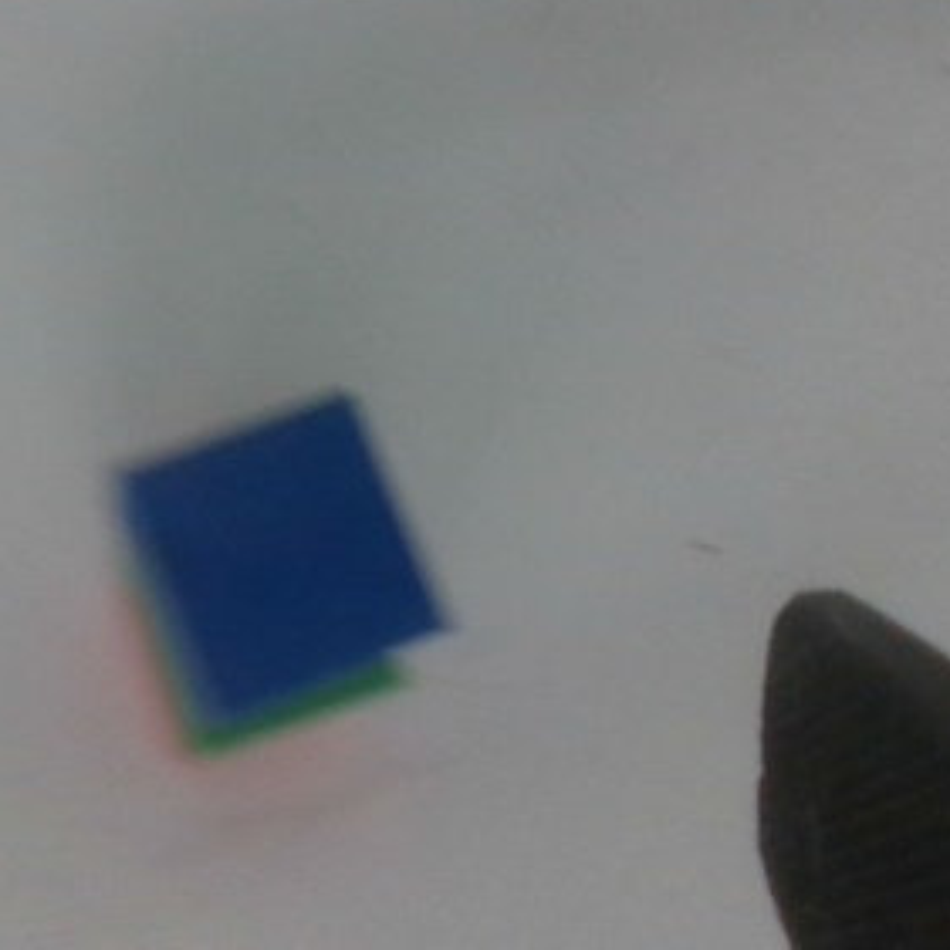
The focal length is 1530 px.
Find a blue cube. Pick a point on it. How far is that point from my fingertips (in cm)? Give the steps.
Where the fingertips would meet: at (313, 740), depth ≈ 11.9 cm
Blue cube: at (289, 596), depth ≈ 27.2 cm
Forward = object depth - fingertip depth = 27.2 - 11.9 = 15.3 cm
Right of the fingertips ≈ 0.1 cm
Down from the fingertips ≈ 1.4 cm
Distance = √(forward² + right² + down²) = √(15.3² + 0.1² + 1.4²) = 15.4 cm
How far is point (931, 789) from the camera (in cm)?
9.4
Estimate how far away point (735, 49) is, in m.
0.501
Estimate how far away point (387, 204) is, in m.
0.469
